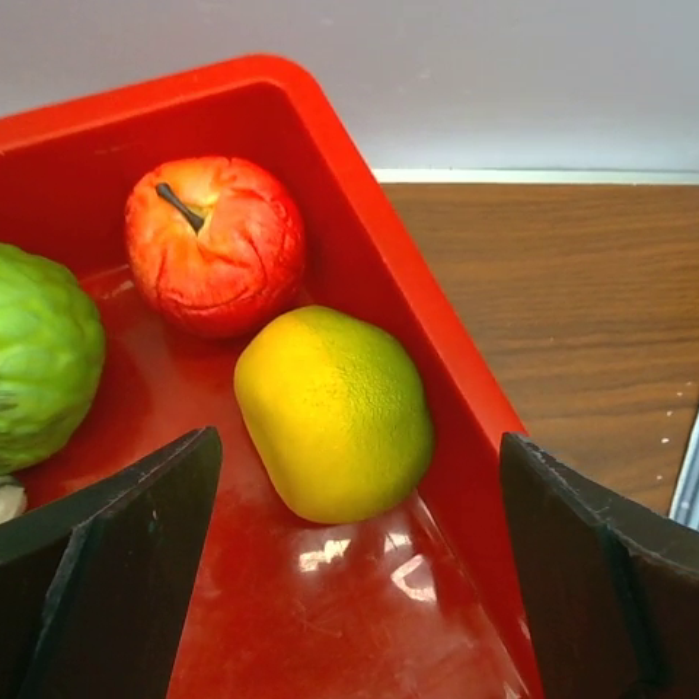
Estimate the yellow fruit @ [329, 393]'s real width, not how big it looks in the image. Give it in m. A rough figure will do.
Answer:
0.06 metres.
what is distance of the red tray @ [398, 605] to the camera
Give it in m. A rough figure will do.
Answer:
0.22 metres.
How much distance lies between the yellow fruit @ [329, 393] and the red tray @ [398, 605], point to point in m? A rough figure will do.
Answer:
0.10 metres.
